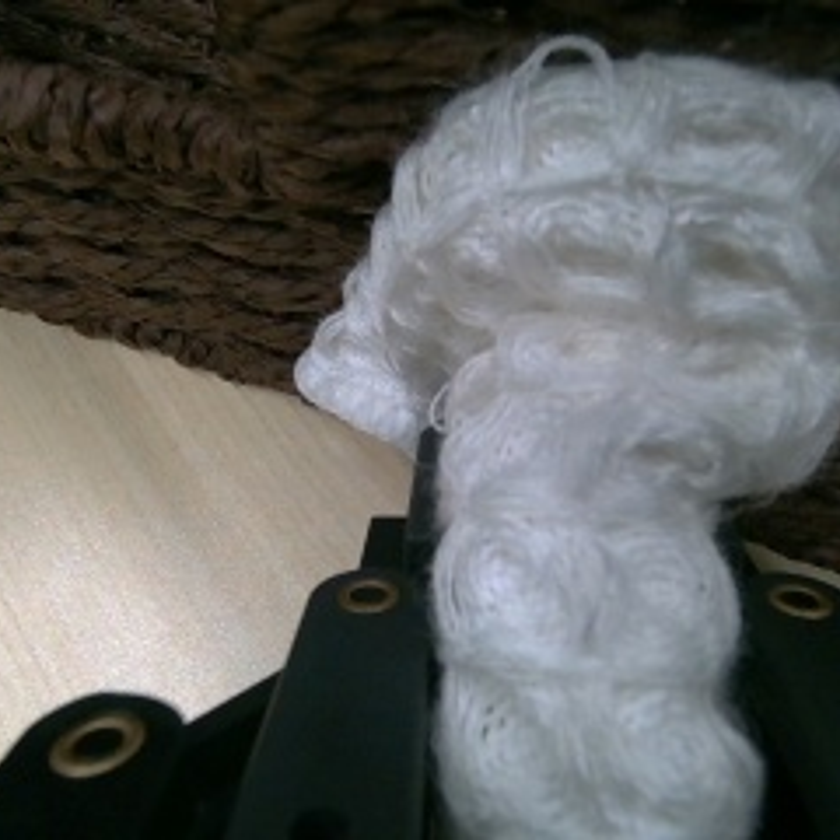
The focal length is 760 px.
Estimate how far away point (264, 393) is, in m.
0.143
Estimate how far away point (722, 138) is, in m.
0.057
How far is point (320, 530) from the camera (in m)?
0.133
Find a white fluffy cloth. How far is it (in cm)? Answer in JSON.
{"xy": [631, 271], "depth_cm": 6.3}
